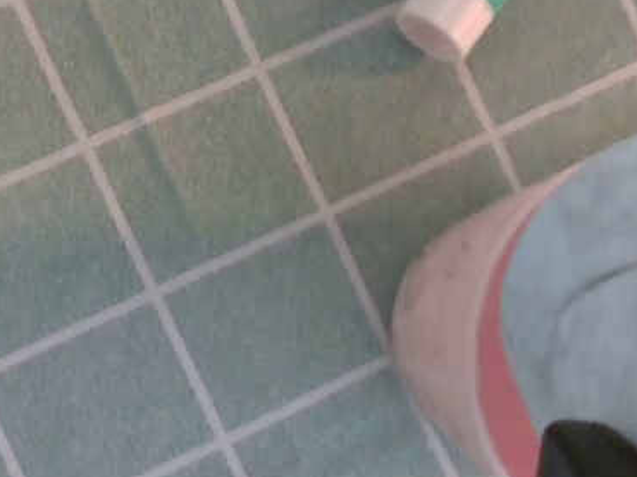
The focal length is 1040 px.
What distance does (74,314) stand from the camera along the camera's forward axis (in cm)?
25.2

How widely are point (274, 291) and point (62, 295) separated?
52mm

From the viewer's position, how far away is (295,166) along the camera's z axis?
264mm

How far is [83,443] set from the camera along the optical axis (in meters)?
0.250

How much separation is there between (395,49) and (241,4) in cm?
4.1

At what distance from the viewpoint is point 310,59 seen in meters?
0.266

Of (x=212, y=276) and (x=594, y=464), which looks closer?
(x=594, y=464)

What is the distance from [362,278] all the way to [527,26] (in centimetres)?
7.8

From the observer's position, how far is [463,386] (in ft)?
0.605

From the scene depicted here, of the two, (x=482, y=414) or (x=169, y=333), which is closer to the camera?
(x=482, y=414)

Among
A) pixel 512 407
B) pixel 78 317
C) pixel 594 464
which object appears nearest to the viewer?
pixel 594 464

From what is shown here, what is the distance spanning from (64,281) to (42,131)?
0.037 meters

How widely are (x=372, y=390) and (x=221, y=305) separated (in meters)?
0.044

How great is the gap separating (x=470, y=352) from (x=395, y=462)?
93mm

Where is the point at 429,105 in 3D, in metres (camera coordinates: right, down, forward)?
(0.028, -0.034, 0.271)

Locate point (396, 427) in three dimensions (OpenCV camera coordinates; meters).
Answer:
(0.019, 0.047, 0.265)

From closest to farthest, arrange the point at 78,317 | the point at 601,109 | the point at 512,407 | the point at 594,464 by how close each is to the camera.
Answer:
the point at 594,464 → the point at 512,407 → the point at 78,317 → the point at 601,109

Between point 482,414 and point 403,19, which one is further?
point 403,19

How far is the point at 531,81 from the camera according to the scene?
276 millimetres

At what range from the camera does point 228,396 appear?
0.257 meters

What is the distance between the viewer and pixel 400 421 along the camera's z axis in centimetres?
26.5

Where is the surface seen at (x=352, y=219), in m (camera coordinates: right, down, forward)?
(0.008, -0.005, 0.266)

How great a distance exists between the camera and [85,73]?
0.838 ft
